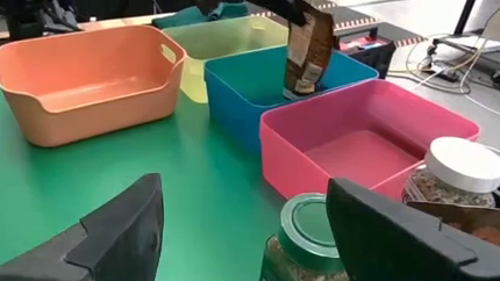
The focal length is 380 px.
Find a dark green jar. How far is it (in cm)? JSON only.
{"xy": [302, 274], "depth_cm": 19.4}
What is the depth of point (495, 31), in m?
2.930
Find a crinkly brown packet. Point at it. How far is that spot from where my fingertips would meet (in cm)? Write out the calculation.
Where the fingertips would meet: at (251, 190), depth ≈ 10.9 cm
Crinkly brown packet: at (307, 49), depth ≈ 43.7 cm
Ahead = object depth - fingertip depth = 43.7 - 10.9 = 32.8 cm
Right of the fingertips ≈ 9.6 cm
Down from the fingertips ≈ -10.6 cm
Straight-line distance = √(ahead² + right² + down²) = √(32.8² + 9.6² + (-10.6)²) = 35.8 cm
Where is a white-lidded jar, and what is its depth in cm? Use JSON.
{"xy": [458, 177], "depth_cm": 23.9}
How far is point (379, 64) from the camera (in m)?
2.111
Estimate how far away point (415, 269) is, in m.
0.067
